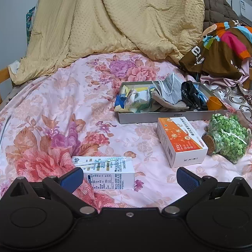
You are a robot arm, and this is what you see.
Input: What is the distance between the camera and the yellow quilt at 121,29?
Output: 29.4 inches
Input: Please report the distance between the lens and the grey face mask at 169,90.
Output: 16.0 inches
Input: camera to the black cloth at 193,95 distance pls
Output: 15.3 inches
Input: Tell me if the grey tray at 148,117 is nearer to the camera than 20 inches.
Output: Yes
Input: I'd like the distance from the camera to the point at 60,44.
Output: 28.7 inches
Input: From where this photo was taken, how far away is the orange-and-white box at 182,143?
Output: 10.9 inches
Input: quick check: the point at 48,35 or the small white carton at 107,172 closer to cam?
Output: The small white carton at 107,172
